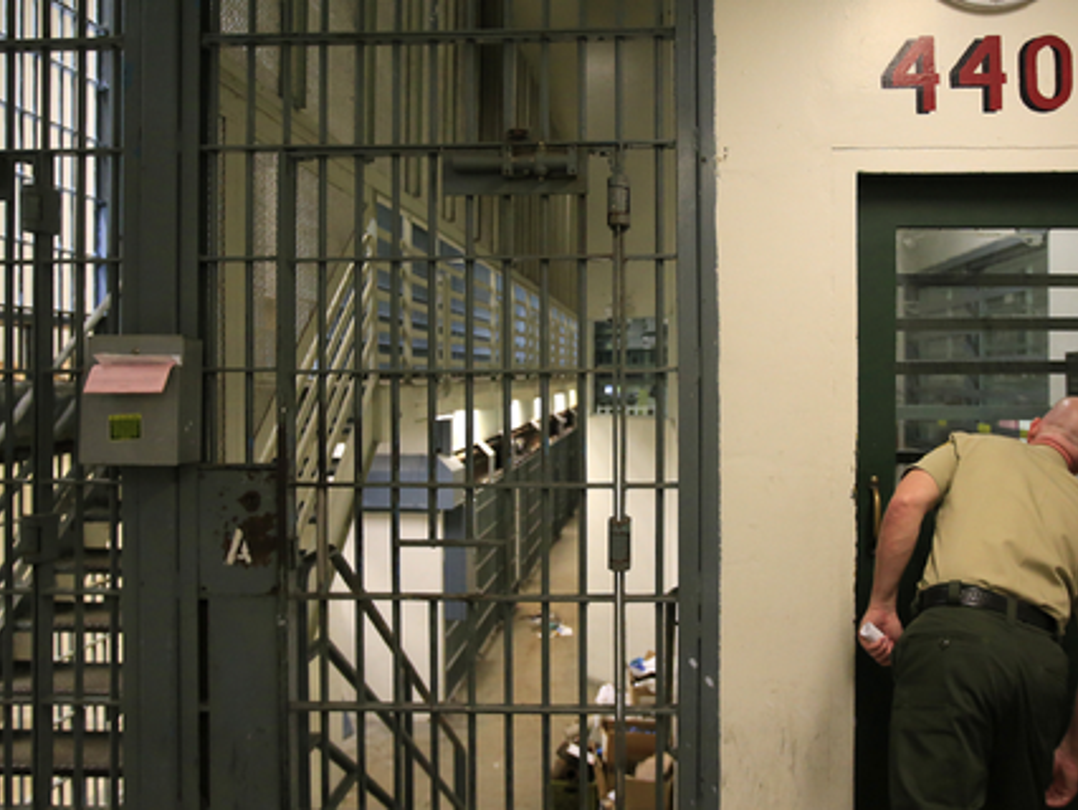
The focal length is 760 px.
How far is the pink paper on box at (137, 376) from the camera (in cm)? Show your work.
Edge pixels: (88, 373), (170, 373)
Real size ≈ 24.1 cm
Size in pixels = 170 - 88 = 82 px
Depth = focal length × real size / size in pixels = 760 × 24.1 / 82 = 223.4 cm
